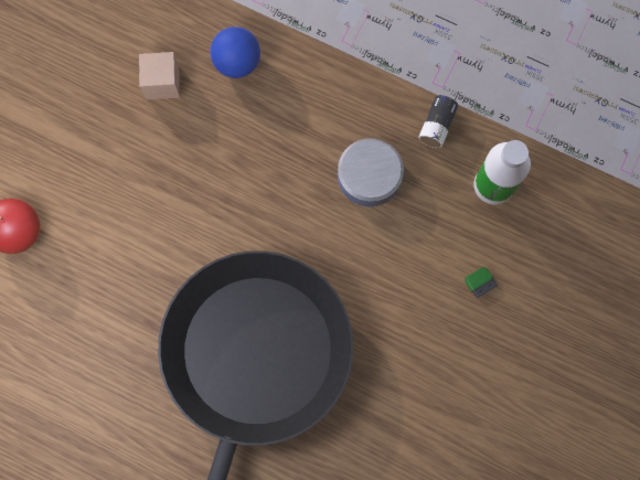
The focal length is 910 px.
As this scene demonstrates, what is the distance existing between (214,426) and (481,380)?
1.114 feet

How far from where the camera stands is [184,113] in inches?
48.39

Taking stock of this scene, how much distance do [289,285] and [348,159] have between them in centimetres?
17.9

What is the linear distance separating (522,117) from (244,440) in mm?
1070

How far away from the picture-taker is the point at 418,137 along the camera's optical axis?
3.957ft

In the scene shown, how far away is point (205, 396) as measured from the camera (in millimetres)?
1136

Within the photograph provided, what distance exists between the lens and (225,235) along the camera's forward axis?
1.190 meters

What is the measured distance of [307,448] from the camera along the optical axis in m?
1.126

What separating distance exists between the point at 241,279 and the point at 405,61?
0.903 meters

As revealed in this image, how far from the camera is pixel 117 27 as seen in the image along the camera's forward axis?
1.258 m

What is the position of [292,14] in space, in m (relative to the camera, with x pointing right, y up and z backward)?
(-0.057, 0.476, -1.941)

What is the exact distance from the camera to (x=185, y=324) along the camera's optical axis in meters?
1.151

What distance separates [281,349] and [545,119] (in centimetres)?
97.8

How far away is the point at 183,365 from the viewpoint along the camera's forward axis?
1.141 m

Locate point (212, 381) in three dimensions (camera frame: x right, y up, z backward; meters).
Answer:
(-0.136, -0.178, -1.141)

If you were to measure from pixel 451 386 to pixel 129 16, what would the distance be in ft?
2.180

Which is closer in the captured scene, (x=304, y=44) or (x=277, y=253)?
(x=277, y=253)

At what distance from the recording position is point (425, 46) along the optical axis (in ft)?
6.315

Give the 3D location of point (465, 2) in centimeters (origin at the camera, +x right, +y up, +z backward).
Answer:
(30.7, 50.2, -194.9)
